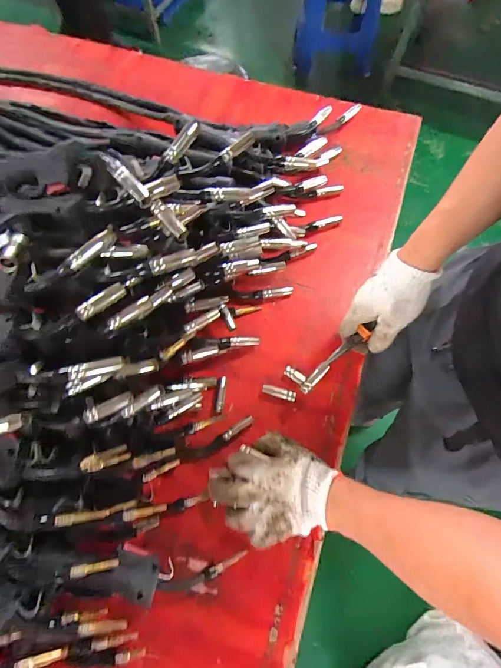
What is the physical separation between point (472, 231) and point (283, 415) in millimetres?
348

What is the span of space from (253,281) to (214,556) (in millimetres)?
431

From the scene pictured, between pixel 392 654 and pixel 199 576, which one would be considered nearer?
pixel 199 576

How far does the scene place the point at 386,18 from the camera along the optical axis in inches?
66.02

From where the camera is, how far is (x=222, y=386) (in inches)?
21.16

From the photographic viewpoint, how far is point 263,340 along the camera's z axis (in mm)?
575

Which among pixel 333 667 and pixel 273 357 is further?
pixel 333 667

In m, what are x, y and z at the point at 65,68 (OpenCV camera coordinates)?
(-0.434, -0.623, 0.803)

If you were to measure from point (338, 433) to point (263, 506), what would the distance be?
15.9 cm

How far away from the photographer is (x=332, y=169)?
2.215 feet

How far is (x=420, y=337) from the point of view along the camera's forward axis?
577mm

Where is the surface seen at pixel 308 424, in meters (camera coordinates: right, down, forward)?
(0.090, 0.140, 0.532)

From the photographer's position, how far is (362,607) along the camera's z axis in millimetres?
1070

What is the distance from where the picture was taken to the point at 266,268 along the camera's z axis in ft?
1.828

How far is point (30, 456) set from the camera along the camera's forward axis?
384mm

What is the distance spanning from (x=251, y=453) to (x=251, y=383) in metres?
0.110

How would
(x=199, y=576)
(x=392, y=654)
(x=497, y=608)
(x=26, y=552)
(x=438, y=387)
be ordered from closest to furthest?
(x=497, y=608) < (x=26, y=552) < (x=199, y=576) < (x=438, y=387) < (x=392, y=654)

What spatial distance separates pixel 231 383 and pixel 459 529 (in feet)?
1.103

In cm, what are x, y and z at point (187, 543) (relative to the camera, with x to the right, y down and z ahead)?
(-9.0, 30.0, 49.1)

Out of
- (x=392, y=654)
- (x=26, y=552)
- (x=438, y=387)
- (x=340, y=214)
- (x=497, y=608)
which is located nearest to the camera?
(x=497, y=608)

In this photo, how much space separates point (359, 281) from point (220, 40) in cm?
216.0

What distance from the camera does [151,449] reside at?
0.484 metres

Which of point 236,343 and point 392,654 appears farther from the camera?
point 392,654
